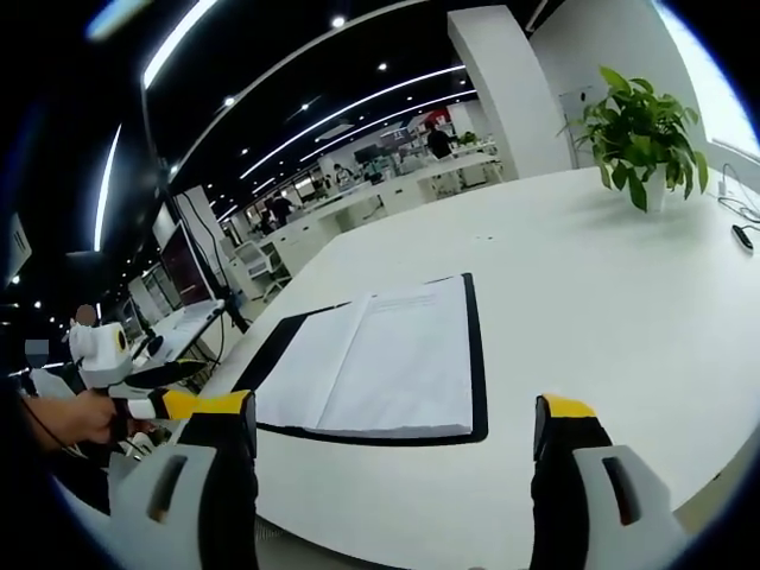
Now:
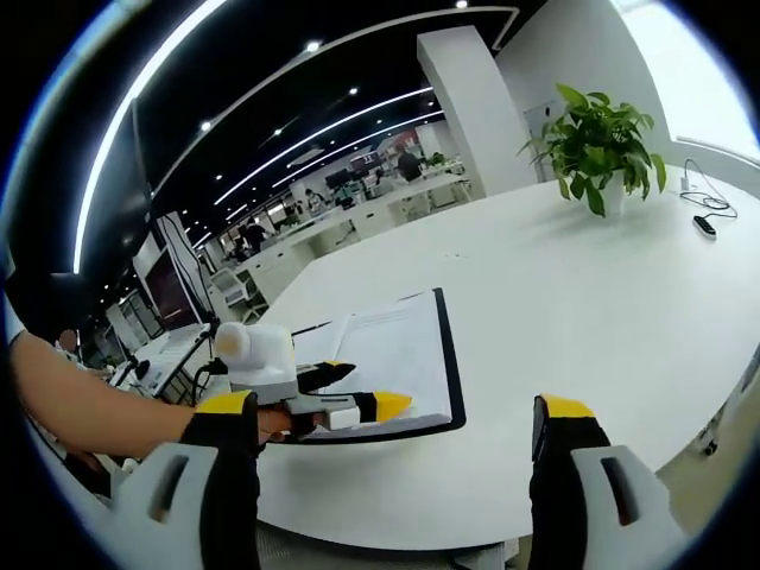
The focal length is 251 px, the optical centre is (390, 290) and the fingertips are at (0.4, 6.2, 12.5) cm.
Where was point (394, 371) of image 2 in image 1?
[414, 364]
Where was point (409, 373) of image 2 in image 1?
[430, 368]
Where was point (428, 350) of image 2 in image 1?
[452, 341]
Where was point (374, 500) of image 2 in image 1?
[381, 510]
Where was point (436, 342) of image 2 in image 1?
[462, 333]
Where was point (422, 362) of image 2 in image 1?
[445, 357]
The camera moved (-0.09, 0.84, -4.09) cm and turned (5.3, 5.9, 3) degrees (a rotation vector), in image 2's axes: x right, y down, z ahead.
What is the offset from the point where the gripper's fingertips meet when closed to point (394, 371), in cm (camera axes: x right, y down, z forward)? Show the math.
Same point in image 1: (414, 364)
Lens distortion: small
Corrected for the turn = (414, 364) rotated by (-5.3, -5.9, -3) degrees = (393, 389)
Parallax in y = 389 - 371 = 18 px
Pixels from centre = 389 - 290 = 99 px
Depth = (focal length · move down - pixels from centre · move ahead) / parallax = (251 · 0.84 - 99 · (-4.09)) / 18 = (210.84 - (-404.91)) / 18 = 615.75 / 18 = 34.2 cm
Right of the camera ≈ 0.7 cm
Down from the camera ≈ 11.4 cm
Offset = (right, down, depth) - fingertips = (0.7, 11.4, 34.2) - (0.4, 6.2, 12.5) = (0.3, 5.2, 21.7) cm
Is that point where the fingertips would close? no
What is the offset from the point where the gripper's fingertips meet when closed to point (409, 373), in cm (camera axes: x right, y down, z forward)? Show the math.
Same point in image 1: (430, 368)
Lens distortion: small
Corrected for the turn = (430, 368) rotated by (-5.3, -5.9, -3) degrees = (409, 392)
Parallax in y = 392 - 373 = 19 px
Pixels from centre = 392 - 290 = 102 px
Depth = (focal length · move down - pixels from centre · move ahead) / parallax = (251 · 0.84 - 102 · (-4.09)) / 19 = (210.84 - (-417.18)) / 19 = 628.02 / 19 = 33.1 cm
Right of the camera ≈ 2.6 cm
Down from the camera ≈ 11.4 cm
Offset = (right, down, depth) - fingertips = (2.6, 11.4, 33.1) - (0.4, 6.2, 12.5) = (2.2, 5.2, 20.6) cm
Is that point where the fingertips would close? no
